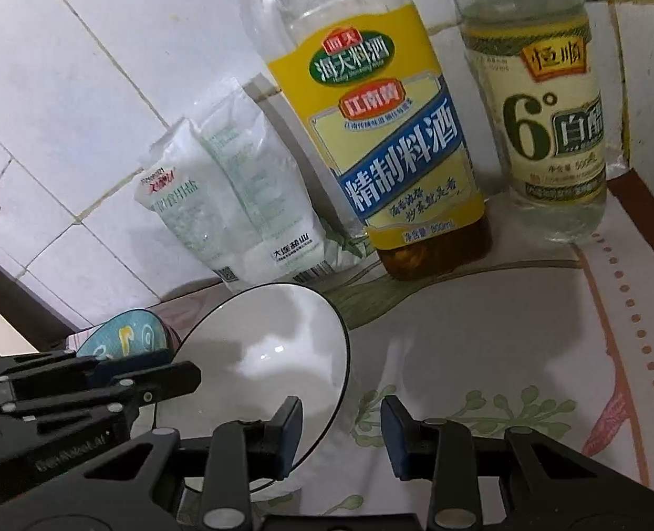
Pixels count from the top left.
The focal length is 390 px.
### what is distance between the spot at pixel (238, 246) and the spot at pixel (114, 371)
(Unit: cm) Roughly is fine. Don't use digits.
twelve centimetres

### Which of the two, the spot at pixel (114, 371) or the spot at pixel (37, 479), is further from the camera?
the spot at pixel (114, 371)

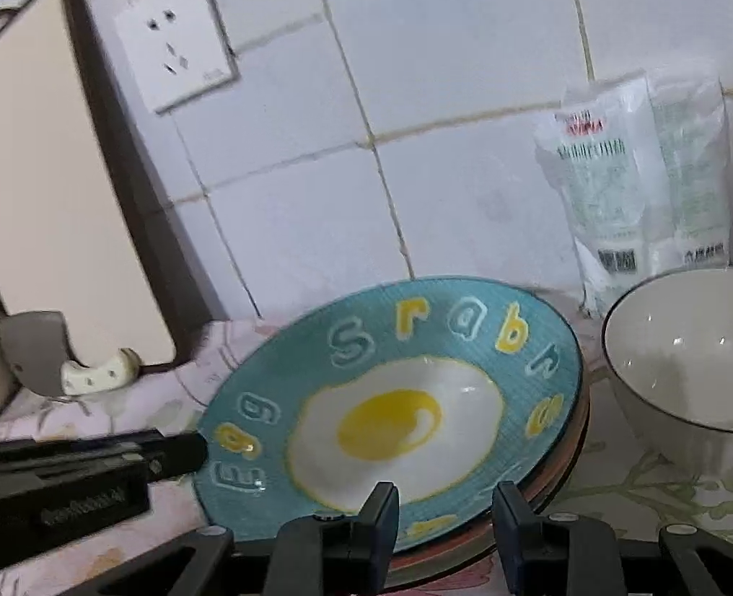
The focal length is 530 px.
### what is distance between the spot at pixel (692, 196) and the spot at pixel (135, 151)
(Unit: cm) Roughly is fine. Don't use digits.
forty-two centimetres

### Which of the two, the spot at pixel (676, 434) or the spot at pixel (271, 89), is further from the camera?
the spot at pixel (271, 89)

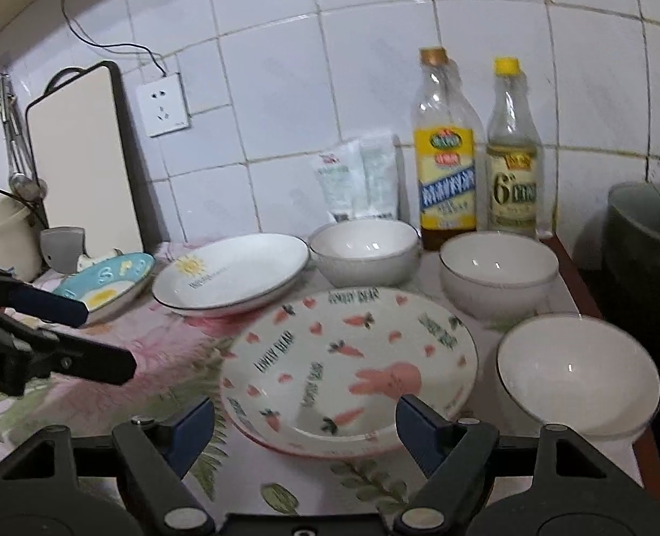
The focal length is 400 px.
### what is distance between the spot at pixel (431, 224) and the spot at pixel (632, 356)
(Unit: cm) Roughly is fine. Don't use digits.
thirty-two centimetres

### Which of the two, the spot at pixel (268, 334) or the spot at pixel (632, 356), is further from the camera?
the spot at pixel (268, 334)

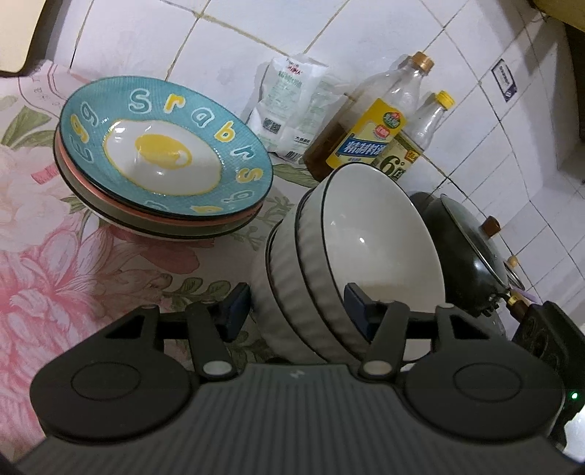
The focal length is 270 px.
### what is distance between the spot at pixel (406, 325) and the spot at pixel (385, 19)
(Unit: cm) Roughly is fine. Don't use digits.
forty centimetres

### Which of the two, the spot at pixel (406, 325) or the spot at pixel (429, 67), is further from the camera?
the spot at pixel (429, 67)

